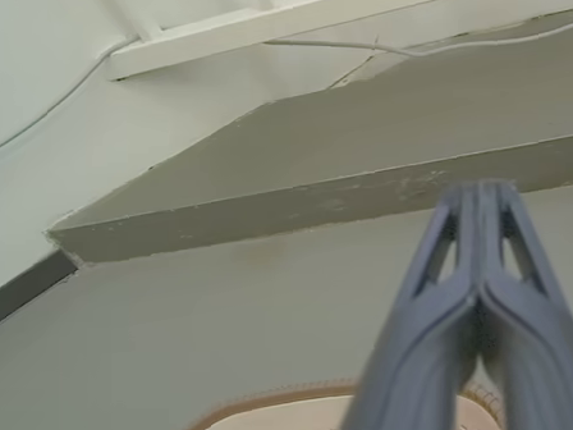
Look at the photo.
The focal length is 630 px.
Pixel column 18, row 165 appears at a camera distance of 0.961m.
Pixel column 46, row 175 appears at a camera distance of 0.982m.
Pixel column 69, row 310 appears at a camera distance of 0.977m.
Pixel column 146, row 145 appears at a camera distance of 1.018m.
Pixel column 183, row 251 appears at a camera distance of 0.959m.
